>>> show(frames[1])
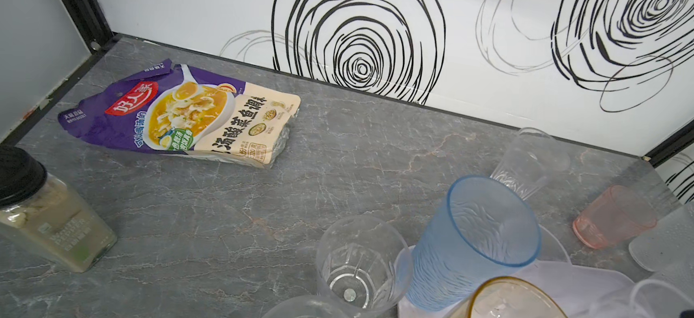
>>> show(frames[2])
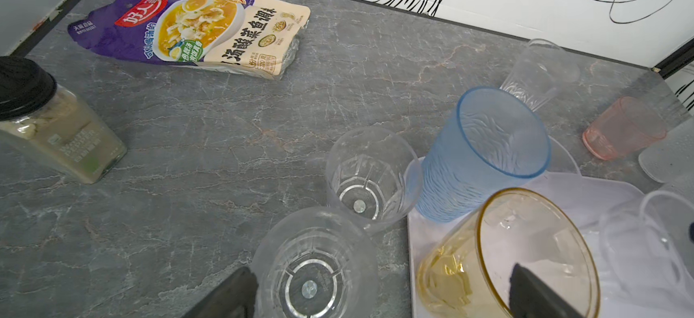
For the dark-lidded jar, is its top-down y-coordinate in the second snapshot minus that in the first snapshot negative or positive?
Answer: negative
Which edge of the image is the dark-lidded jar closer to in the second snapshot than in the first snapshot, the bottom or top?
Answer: top
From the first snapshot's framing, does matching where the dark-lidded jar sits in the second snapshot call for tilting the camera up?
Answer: no
